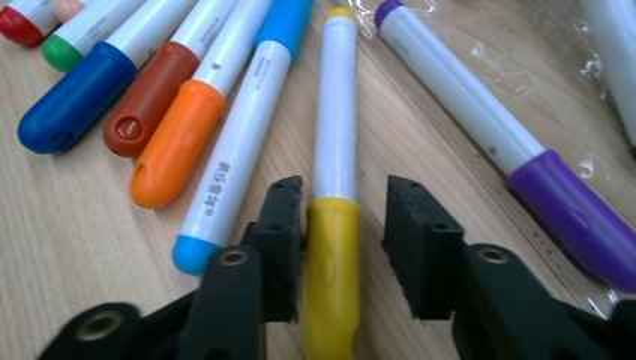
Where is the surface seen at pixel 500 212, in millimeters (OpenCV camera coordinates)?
(64, 11, 114)

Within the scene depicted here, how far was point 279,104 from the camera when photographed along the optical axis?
0.435 ft

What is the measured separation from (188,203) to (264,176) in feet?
0.093

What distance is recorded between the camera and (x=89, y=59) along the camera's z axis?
0.122 meters

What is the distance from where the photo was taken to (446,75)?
4.84 inches

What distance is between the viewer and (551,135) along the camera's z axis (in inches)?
4.99

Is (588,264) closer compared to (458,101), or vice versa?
(588,264)

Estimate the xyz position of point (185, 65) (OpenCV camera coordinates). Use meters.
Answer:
(-0.050, -0.044, 0.123)

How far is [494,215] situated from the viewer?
0.372ft

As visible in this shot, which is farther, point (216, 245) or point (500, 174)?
point (500, 174)

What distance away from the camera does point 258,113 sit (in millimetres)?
115

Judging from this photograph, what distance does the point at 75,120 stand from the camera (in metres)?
0.117

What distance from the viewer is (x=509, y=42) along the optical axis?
147mm

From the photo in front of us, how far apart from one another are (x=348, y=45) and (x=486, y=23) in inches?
2.91

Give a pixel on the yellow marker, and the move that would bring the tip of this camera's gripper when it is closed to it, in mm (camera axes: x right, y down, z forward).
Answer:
[333,143], offset (-3, -19, -4)

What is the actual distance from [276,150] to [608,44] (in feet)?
0.448

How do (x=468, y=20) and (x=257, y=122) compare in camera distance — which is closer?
(x=257, y=122)

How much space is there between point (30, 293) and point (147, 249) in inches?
1.45
